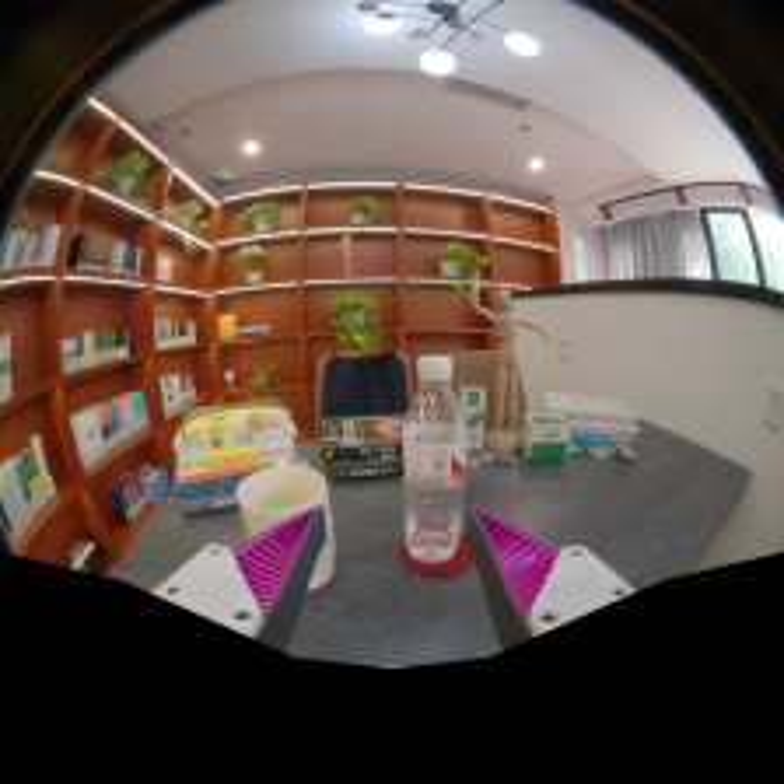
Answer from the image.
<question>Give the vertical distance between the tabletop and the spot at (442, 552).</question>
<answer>about 2.0 centimeters</answer>
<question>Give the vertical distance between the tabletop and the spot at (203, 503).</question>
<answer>about 2.0 centimeters</answer>
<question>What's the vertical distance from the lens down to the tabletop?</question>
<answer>about 25.6 centimeters</answer>
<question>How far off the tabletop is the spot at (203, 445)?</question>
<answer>about 8.1 centimeters</answer>
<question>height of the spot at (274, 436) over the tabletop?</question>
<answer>about 7.6 centimeters</answer>
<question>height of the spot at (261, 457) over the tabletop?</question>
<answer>about 5.4 centimeters</answer>
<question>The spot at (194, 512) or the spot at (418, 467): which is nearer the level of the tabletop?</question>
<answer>the spot at (194, 512)</answer>
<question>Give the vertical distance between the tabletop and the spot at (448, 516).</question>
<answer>about 7.2 centimeters</answer>
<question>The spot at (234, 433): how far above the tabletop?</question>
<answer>about 8.8 centimeters</answer>
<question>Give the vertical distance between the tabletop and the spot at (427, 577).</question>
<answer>about 0.0 centimeters</answer>
